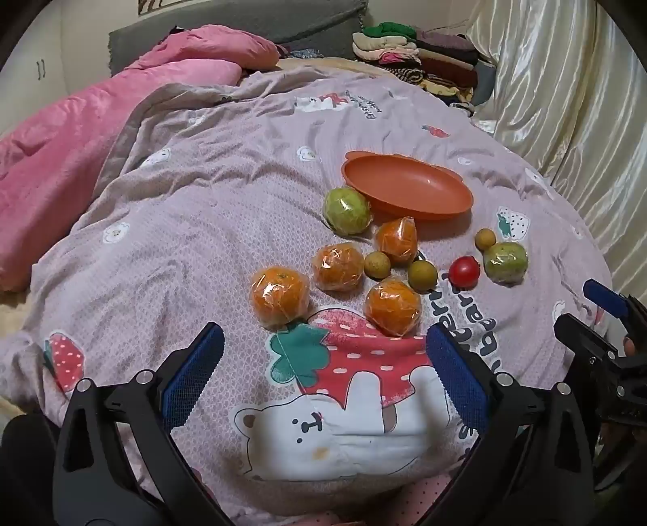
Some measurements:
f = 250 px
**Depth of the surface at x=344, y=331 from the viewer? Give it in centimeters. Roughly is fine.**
17 cm.

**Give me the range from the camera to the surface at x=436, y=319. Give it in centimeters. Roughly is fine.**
18 cm.

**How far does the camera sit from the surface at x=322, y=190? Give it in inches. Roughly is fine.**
10 in.

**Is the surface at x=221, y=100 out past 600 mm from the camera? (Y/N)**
N.

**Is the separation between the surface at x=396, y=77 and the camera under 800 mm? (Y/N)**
N.

